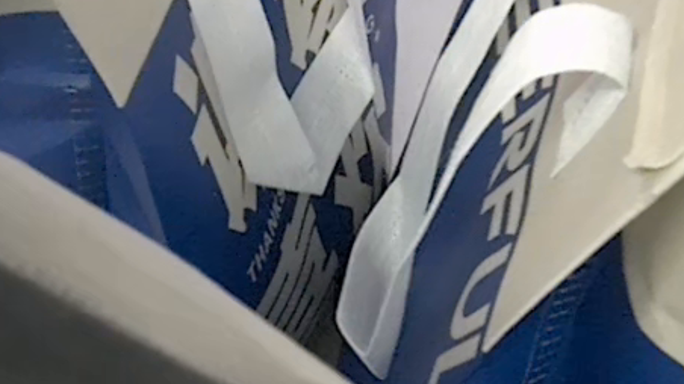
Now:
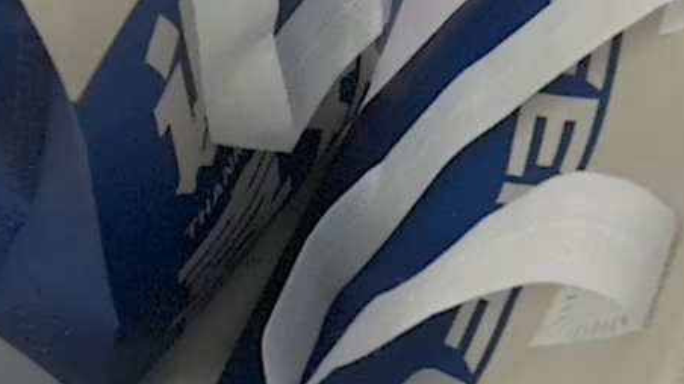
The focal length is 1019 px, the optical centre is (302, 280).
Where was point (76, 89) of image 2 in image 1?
[121, 102]
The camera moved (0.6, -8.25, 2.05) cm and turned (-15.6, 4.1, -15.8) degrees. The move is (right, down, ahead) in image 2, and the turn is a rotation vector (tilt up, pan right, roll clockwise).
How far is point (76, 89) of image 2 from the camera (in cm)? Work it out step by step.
Match in image 1: (121, 102)
Lens distortion: small, but non-square pixels can throw off triangulation
Depth by eye: about 20.5 cm
